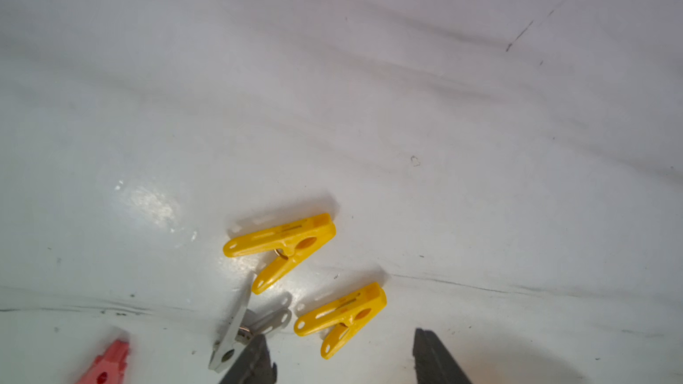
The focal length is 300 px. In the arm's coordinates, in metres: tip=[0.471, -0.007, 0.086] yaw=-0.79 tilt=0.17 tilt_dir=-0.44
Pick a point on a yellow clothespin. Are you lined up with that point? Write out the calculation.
Yellow clothespin: at (299, 238)
Going straight down, the gripper lands at: (311, 227)
Offset right in the image ≈ -0.006 m
Offset up in the image ≈ -0.005 m
Image right, in the arm's axes = (cos(yaw), sin(yaw)) = (cos(-0.79), sin(-0.79)) = (0.704, -0.710)
Image up, in the arm's axes = (-sin(yaw), cos(yaw)) = (0.710, 0.704)
Move = offset right * image right + offset up * image up = -0.006 * (0.704, -0.710) + (-0.005) * (0.710, 0.704) = (-0.008, 0.001) m
Target = tip + move = (0.471, -0.007) + (-0.008, 0.001) = (0.463, -0.006) m
Length of the move = sqrt((-0.008)^2 + 0.001^2) = 0.008 m
Lined up (within 0.02 m)? 0.008 < 0.02, so yes
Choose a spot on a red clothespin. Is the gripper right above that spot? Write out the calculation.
Red clothespin: at (102, 379)
Going straight down, the gripper lands at: (311, 227)
Offset right in the image ≈ -0.125 m
Offset up in the image ≈ -0.086 m
Image right, in the arm's axes = (cos(yaw), sin(yaw)) = (cos(-0.79), sin(-0.79)) = (0.704, -0.710)
Image up, in the arm's axes = (-sin(yaw), cos(yaw)) = (0.710, 0.704)
Move = offset right * image right + offset up * image up = -0.125 * (0.704, -0.710) + (-0.086) * (0.710, 0.704) = (-0.149, 0.028) m
Target = tip + move = (0.471, -0.007) + (-0.149, 0.028) = (0.322, 0.021) m
Length of the move = sqrt((-0.149)^2 + 0.028^2) = 0.152 m
Lined up (within 0.02 m)? 0.152 >= 0.02, so no
